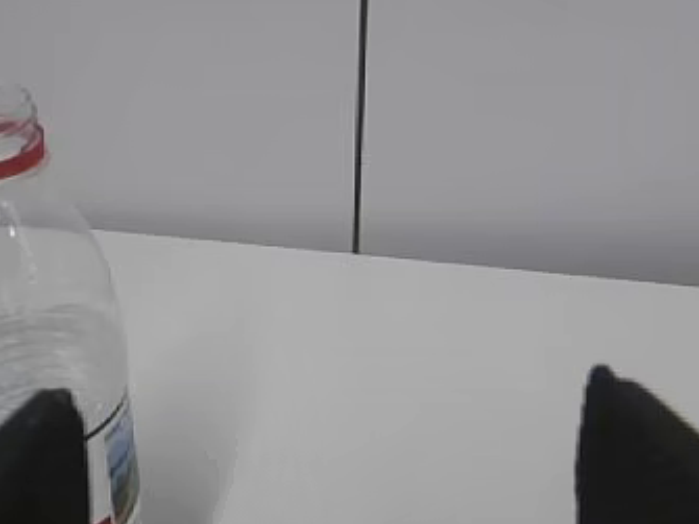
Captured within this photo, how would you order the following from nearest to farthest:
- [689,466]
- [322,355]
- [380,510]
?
[689,466] < [380,510] < [322,355]

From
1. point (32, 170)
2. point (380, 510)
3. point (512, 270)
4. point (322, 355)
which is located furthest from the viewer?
point (512, 270)

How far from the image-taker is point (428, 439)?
0.495m

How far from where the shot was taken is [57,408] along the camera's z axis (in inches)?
4.45

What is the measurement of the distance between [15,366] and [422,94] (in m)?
0.355

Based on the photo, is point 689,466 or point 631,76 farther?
point 631,76

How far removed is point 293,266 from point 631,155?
21.1 cm

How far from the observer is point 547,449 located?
49.1cm

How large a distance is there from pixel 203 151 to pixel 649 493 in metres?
0.549

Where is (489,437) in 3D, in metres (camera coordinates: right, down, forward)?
(0.067, 0.084, 0.497)

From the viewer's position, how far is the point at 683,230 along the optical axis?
0.626 meters

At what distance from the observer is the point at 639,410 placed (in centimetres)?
10.9

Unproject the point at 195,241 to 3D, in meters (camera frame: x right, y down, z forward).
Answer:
(-0.098, -0.013, 0.647)

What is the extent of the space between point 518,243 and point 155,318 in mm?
229

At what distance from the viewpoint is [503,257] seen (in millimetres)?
648

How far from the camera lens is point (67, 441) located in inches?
4.48

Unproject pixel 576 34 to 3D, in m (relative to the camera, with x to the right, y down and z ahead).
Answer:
(0.126, -0.126, 0.566)

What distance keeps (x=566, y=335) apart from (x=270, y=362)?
0.541ft

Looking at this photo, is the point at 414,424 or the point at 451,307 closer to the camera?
the point at 414,424

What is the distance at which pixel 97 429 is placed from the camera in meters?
0.309

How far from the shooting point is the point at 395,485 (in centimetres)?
46.9

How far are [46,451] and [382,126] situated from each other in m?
0.514
